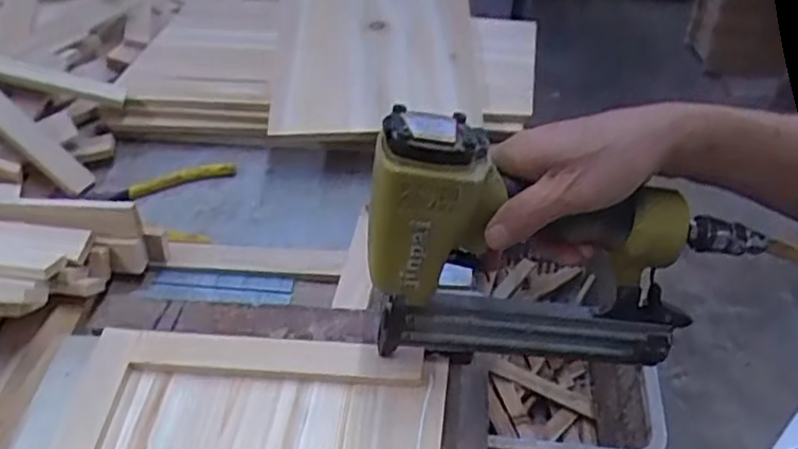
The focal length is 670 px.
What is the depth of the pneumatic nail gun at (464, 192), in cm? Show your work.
Edge pixels: (368, 229), (767, 244)
True span ≈ 24.9 cm
Apparent span = √((767 - 368)² + (244 - 229)²) = 399 px
Distance = focal length × true span / apparent span = 670 × 24.9 / 399 = 41.8 cm
